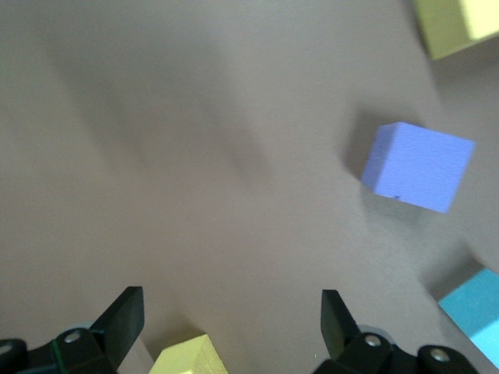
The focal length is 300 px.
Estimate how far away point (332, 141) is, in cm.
29.9
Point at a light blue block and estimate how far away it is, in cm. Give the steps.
Pixel: (416, 165)
Opposite edges: (371, 152), (462, 178)
Apparent size = √((462 - 371)² + (178 - 152)²) = 95 px
Actual size ≈ 7.5 cm
Depth = focal length × actual size / apparent size = 300 × 7.5 / 95 = 23.7 cm
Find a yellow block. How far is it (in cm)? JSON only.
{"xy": [195, 356], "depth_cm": 31.1}
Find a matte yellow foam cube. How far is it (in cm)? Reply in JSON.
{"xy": [454, 25], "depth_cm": 22.7}
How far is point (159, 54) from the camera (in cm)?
30.5
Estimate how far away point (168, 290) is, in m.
0.35
